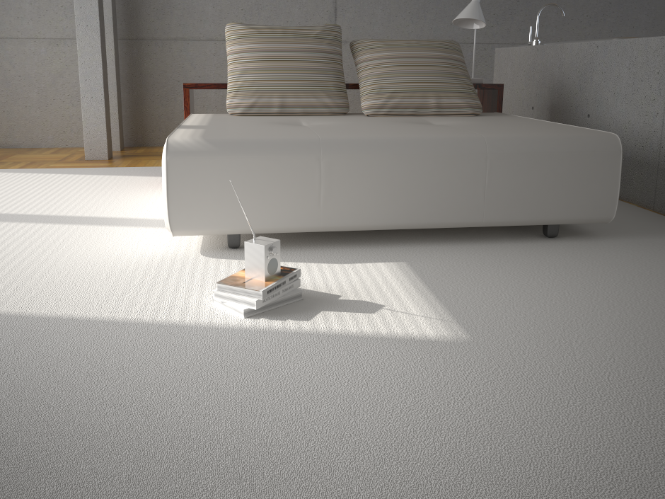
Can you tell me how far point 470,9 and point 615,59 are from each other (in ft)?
3.49

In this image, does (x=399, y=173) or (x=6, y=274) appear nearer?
(x=6, y=274)

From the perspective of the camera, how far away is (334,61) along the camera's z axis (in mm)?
4025

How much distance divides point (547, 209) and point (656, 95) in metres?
1.30

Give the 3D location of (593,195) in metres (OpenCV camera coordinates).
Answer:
(1.25, -0.26, 2.99)

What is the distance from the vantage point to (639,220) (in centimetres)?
349

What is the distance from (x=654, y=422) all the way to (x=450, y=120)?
2.46 m

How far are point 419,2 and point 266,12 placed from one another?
1.63 meters

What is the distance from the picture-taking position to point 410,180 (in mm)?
2835

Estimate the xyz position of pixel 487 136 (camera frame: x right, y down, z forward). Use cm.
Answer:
(72, -52, 289)

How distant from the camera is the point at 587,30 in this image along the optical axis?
268 inches

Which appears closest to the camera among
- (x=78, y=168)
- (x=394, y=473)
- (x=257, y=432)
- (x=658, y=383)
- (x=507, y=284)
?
(x=394, y=473)

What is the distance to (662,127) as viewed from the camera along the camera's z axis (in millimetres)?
3583

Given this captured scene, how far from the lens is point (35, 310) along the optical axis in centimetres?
217

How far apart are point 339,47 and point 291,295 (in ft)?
7.96

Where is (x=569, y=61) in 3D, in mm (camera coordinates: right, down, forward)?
(1750, -1388, 4530)

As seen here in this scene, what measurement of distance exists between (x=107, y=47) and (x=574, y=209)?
4.68 m

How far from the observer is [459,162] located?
2.85m

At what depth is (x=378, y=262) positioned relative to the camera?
107 inches

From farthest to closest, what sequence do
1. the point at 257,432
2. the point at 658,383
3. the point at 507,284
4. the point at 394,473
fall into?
the point at 507,284, the point at 658,383, the point at 257,432, the point at 394,473

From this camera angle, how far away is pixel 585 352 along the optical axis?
6.22ft

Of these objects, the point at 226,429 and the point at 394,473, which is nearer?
the point at 394,473

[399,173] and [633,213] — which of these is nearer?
[399,173]
